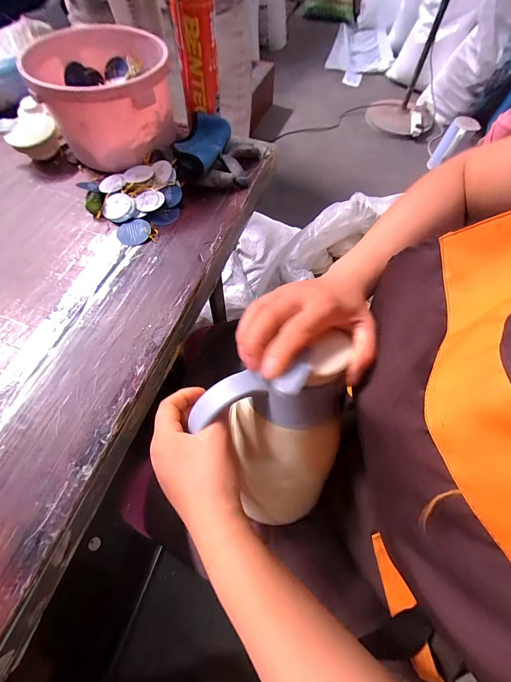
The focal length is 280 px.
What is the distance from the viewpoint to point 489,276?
189 millimetres

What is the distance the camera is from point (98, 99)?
414mm

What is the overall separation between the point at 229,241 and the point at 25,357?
34.7 cm

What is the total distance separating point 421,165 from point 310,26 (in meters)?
1.378

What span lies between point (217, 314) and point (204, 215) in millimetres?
191

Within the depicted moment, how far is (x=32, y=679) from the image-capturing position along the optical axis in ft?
2.161

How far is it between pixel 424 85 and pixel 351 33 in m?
0.585

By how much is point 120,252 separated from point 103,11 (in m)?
1.103

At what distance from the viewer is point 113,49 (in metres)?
0.497

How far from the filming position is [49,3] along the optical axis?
1301 mm

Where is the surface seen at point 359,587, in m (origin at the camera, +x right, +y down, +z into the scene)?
(0.110, 0.262, 0.300)

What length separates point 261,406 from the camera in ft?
0.846

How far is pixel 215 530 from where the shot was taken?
0.659 ft

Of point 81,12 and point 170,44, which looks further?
point 81,12

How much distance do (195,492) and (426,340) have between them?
0.680 ft

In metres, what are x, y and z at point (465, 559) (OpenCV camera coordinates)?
(0.112, 0.117, 0.151)

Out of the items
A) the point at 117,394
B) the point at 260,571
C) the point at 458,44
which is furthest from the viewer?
the point at 458,44

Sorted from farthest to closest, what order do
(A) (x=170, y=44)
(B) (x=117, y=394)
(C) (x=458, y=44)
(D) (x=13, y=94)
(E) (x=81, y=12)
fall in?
(C) (x=458, y=44), (E) (x=81, y=12), (A) (x=170, y=44), (D) (x=13, y=94), (B) (x=117, y=394)

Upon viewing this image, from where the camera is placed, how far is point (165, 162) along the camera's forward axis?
1.646 feet

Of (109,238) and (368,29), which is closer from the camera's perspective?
(109,238)

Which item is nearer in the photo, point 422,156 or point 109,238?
point 109,238

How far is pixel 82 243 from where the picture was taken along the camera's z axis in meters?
0.447

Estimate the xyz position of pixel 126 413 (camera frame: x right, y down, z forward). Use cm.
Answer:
(-15.6, 8.8, 34.2)
